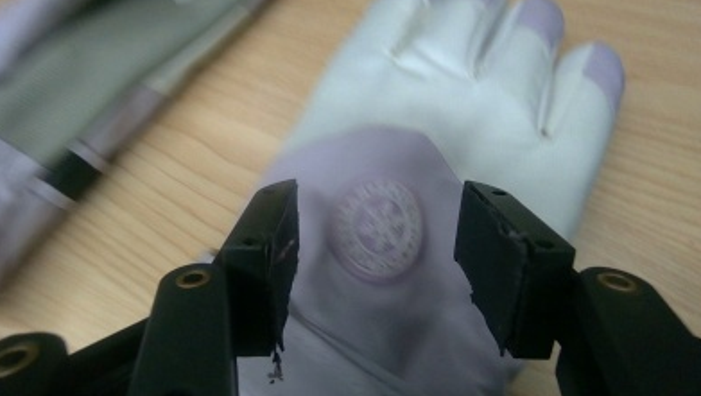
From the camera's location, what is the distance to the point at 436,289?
0.127 meters

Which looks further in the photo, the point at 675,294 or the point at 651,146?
the point at 651,146

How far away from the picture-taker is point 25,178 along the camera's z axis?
141mm

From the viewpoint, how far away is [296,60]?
198 mm

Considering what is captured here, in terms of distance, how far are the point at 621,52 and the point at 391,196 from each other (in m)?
0.134

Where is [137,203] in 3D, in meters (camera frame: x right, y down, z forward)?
(-0.095, 0.002, 0.170)

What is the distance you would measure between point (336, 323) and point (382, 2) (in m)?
0.154

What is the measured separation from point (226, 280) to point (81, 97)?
14.0 centimetres

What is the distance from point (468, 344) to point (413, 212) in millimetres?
49

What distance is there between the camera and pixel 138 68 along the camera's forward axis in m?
0.168

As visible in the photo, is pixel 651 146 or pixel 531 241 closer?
pixel 531 241

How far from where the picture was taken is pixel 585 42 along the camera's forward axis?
187 mm

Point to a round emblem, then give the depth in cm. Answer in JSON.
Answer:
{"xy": [377, 226], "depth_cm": 14.1}

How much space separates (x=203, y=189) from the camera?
170mm

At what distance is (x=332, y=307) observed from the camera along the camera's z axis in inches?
5.06

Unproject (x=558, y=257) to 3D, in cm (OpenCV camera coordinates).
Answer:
(3.6, 1.0, 6.9)

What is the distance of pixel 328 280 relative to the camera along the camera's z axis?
0.442ft

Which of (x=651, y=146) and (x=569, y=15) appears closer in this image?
(x=651, y=146)
